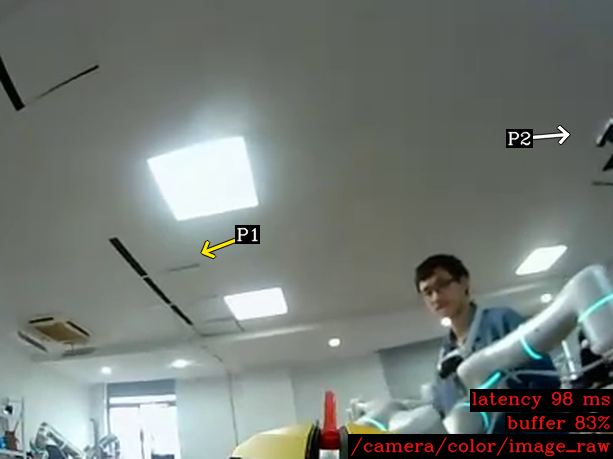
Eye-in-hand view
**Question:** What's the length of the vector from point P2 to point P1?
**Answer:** approx. 3.2 m

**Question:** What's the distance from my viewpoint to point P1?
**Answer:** approx. 2.6 m

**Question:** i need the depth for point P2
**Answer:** approx. 2.0 m

